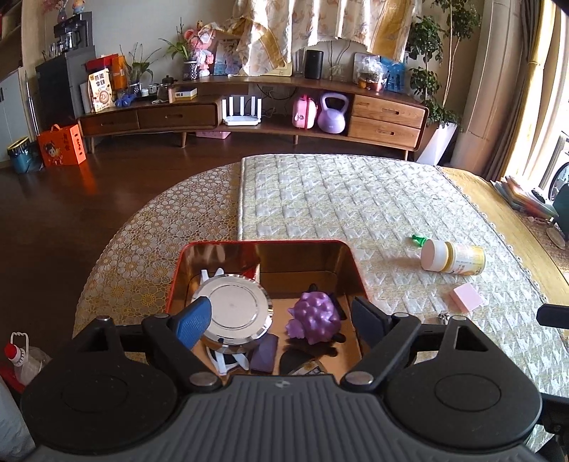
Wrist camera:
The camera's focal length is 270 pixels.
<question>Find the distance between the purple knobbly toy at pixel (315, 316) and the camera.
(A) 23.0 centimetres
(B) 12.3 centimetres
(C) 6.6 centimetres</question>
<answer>A</answer>
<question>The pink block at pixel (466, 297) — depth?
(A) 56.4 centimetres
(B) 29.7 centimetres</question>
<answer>B</answer>
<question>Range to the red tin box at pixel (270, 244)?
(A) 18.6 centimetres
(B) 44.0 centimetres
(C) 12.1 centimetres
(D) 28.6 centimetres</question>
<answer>D</answer>
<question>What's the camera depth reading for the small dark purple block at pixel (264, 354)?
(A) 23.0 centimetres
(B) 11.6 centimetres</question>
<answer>A</answer>
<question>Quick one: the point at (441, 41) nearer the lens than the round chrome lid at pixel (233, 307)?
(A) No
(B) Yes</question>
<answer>A</answer>
